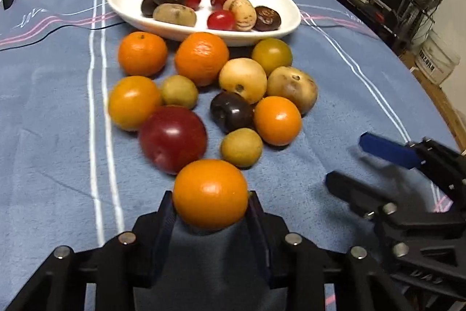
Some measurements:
The breadth of the small orange at 210,194 is about 37 mm.
The red plum at 173,139 sits 118 mm from the camera.
The range from the camera to the small orange at 210,194 is 99 mm.
